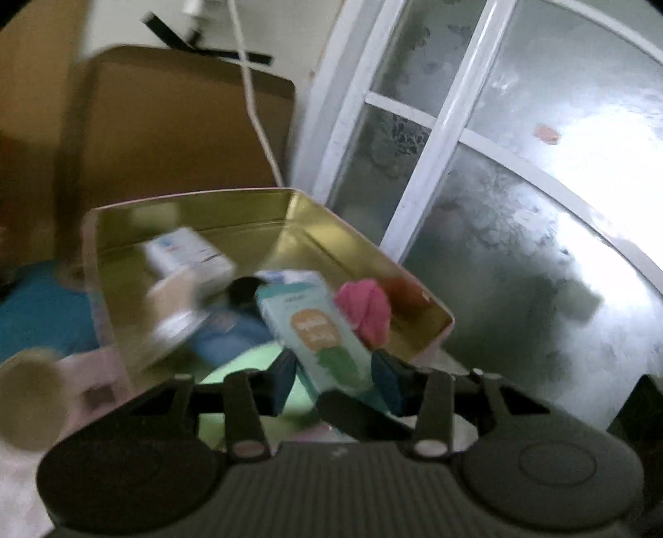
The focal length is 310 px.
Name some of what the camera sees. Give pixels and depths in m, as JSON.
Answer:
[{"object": "pink gold-lined tin box", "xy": [265, 215], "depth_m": 0.429}]

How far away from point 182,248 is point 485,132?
406mm

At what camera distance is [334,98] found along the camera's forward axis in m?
0.478

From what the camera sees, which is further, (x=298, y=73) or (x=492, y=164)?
(x=298, y=73)

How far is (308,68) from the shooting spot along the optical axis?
0.442 meters

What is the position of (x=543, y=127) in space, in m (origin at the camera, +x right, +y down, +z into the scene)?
(0.259, -0.197, 0.289)

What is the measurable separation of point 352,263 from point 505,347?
10.19 inches

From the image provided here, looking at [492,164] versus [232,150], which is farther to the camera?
[232,150]

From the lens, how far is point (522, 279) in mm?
367

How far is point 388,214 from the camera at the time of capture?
0.511 meters

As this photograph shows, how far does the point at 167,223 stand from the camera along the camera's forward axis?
32.6 cm

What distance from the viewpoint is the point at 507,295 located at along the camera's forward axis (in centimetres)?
38.7

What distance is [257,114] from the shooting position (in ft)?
1.317

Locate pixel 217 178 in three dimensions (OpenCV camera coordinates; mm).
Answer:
(-181, -157, 418)

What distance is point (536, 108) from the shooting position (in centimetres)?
28.7

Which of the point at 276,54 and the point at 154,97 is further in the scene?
the point at 276,54

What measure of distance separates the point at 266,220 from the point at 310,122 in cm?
21.9

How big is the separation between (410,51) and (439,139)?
0.188 meters
